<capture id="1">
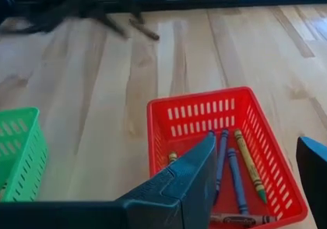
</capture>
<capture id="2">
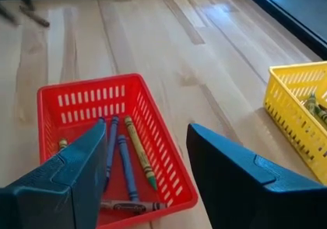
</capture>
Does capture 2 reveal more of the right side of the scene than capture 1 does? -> yes
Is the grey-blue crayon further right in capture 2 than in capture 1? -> no
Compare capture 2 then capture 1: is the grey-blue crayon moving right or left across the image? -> right
